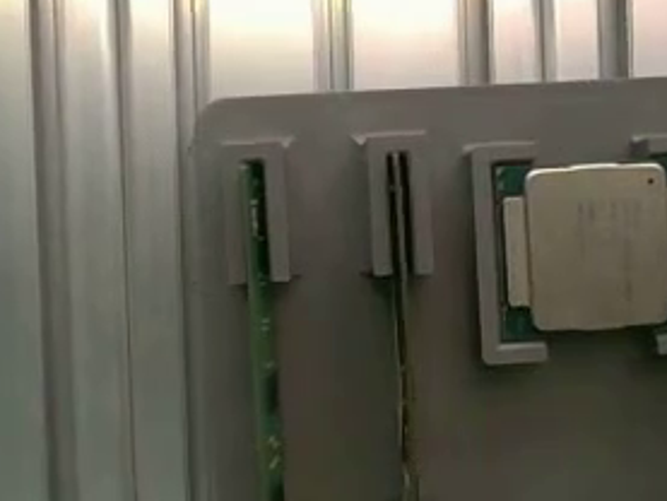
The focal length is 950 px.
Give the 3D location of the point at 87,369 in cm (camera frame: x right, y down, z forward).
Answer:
(-6.9, 3.3, 26.5)

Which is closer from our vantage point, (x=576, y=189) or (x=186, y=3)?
(x=576, y=189)

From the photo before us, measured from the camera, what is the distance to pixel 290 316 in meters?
0.259

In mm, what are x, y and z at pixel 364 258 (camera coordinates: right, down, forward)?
(9, 2, 259)

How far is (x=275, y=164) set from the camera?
23.6 cm

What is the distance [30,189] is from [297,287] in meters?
0.079

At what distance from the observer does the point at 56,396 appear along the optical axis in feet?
0.870

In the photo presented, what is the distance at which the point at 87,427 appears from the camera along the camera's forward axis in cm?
26.5

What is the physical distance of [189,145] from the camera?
0.875ft

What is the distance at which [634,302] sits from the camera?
0.249 metres

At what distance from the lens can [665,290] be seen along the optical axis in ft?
0.820

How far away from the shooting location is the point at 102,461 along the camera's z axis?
0.265 m

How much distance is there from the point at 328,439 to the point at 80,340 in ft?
0.244

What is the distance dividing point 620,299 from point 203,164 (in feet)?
0.385
